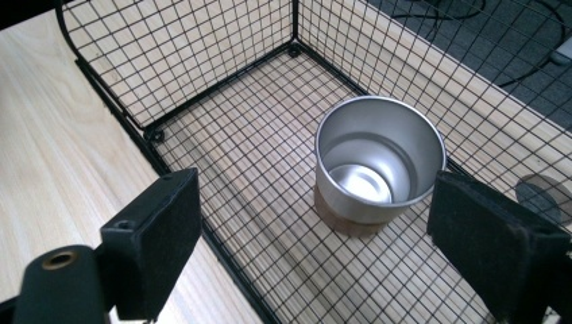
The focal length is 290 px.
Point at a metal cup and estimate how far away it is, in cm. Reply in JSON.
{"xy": [379, 146], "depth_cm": 23.5}
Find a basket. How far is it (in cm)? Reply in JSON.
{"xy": [219, 77], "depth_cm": 32.7}
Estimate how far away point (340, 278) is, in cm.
22.7
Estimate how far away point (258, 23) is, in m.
0.369
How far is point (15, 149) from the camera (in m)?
0.288
